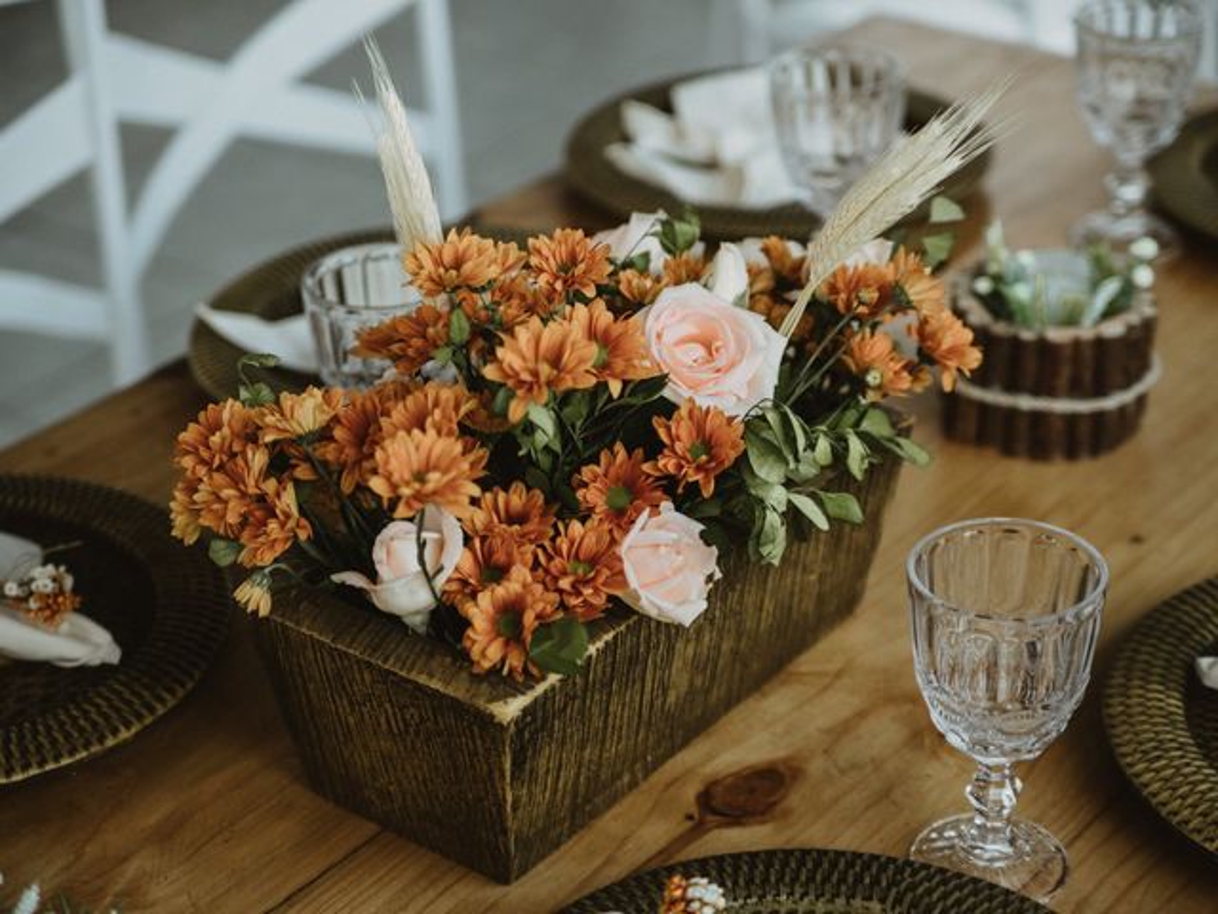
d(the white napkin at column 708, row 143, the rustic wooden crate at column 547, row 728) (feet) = 2.6
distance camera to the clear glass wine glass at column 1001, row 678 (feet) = 4.2
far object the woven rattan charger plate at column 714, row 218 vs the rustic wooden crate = woven rattan charger plate
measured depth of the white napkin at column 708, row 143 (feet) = 6.5
